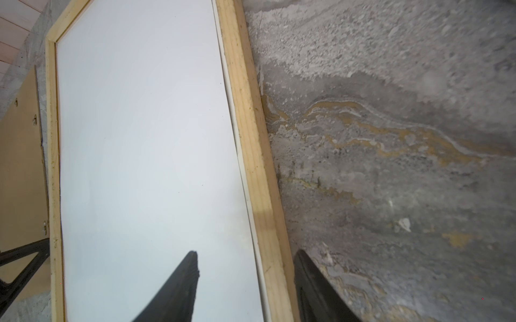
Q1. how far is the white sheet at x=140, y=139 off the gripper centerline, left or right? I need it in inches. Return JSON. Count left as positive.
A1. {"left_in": 4.2}

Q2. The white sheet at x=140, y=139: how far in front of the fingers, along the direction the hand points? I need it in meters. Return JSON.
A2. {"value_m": 0.113}

